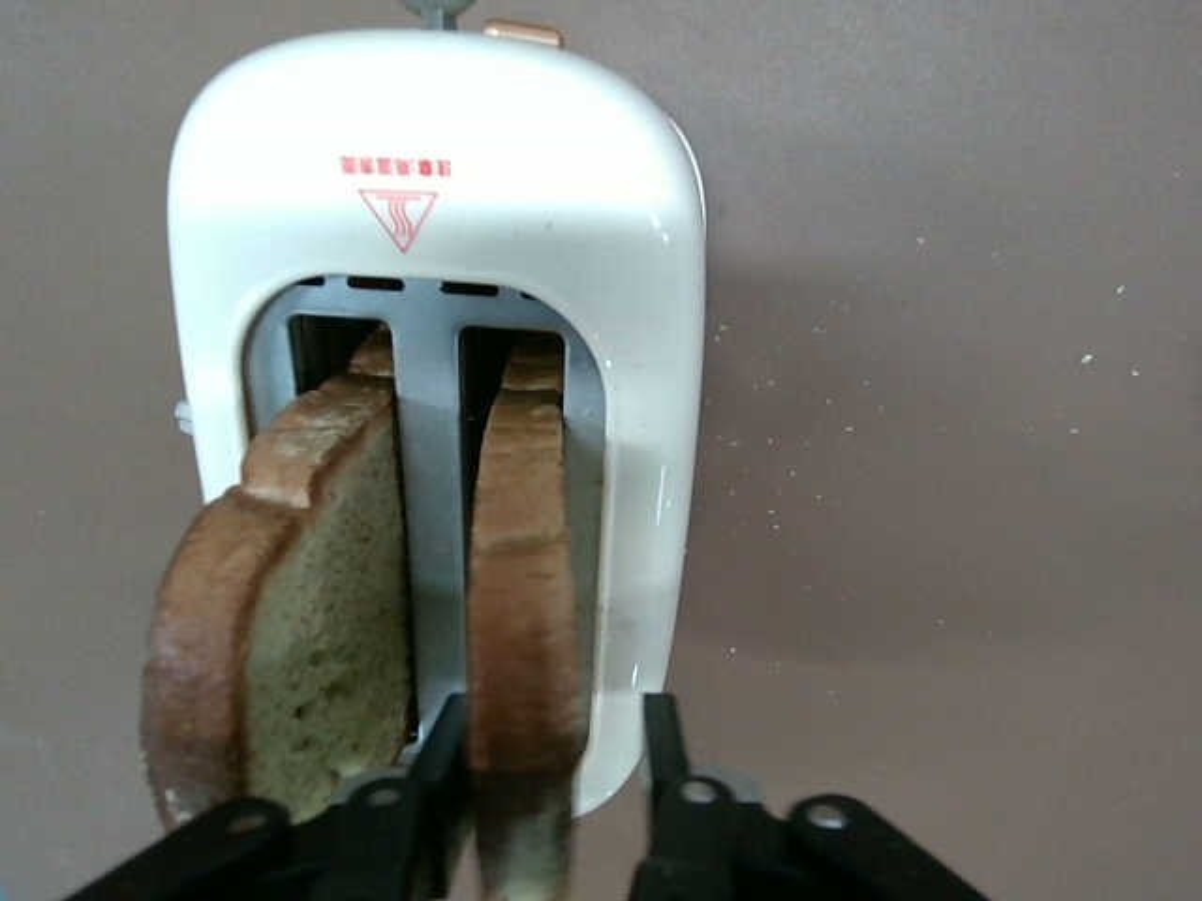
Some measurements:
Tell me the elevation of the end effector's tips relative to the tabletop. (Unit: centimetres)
19.4 cm
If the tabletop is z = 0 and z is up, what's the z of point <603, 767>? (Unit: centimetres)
16.1 cm
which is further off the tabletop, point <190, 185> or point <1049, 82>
Point <190, 185>
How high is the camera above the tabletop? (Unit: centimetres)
32.2 cm
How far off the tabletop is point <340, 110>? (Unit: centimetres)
16.1 cm
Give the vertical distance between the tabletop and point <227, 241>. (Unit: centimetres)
16.2 cm
